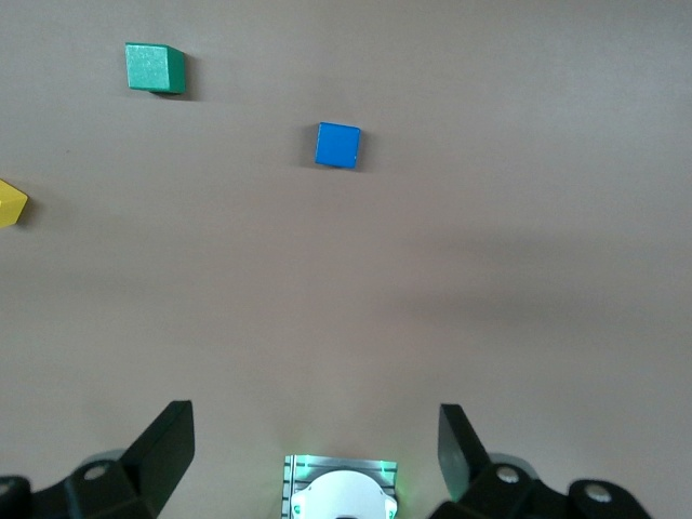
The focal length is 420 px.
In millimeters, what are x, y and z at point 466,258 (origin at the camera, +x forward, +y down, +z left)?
(608, -3, -171)

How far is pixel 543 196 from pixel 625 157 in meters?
0.119

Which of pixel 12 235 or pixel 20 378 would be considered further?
pixel 20 378

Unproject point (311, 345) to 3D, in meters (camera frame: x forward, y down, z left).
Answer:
(0.648, 0.130, 0.057)

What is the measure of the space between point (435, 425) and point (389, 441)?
8.2cm

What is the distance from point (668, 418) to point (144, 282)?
0.876 meters

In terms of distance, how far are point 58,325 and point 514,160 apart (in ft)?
2.333

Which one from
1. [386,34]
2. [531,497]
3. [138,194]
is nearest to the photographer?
[531,497]

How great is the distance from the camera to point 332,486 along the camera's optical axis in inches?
27.10

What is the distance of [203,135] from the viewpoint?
1.803 ft

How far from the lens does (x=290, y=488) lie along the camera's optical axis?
2.424ft

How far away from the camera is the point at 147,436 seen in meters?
0.123

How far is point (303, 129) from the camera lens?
54.9 centimetres

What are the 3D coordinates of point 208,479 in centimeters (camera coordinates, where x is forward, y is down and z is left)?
(72.9, 38.4, 24.7)

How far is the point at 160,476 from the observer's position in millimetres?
123

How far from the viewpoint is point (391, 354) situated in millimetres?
655

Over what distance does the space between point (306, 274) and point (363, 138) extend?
8.13 inches

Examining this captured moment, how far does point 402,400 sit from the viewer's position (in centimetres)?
68.2

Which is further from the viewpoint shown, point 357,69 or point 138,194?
point 138,194

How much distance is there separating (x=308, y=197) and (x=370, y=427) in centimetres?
39.6

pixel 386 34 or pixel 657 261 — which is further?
pixel 657 261

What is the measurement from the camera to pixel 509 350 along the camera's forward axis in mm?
655

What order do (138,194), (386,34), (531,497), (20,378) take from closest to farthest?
(531,497) → (386,34) → (138,194) → (20,378)
